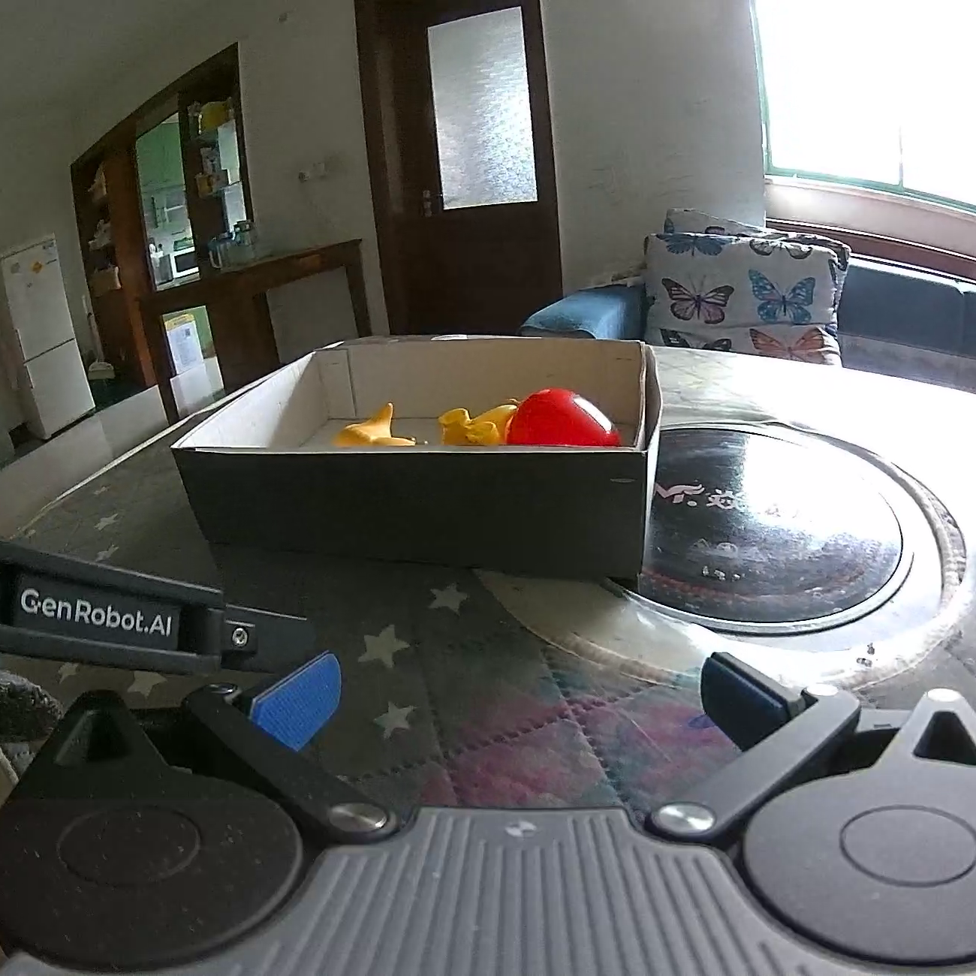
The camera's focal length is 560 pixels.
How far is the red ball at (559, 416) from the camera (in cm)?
27.7
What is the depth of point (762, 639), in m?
0.233
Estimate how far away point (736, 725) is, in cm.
10.8
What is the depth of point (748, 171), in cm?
154.6
